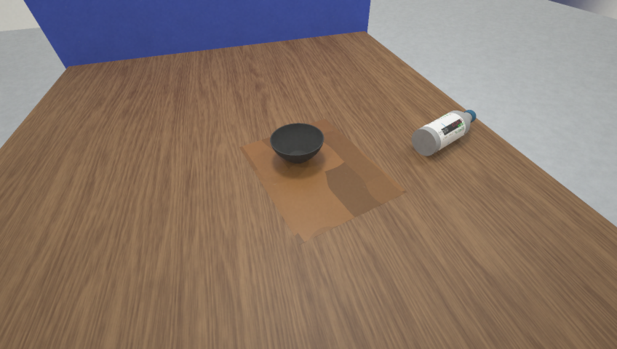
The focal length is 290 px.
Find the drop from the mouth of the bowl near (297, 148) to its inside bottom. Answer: 49 millimeters
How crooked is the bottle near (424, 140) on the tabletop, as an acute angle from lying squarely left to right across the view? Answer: 36 degrees
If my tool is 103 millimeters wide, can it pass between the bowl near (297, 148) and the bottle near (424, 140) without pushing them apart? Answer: yes
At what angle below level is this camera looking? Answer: 43 degrees
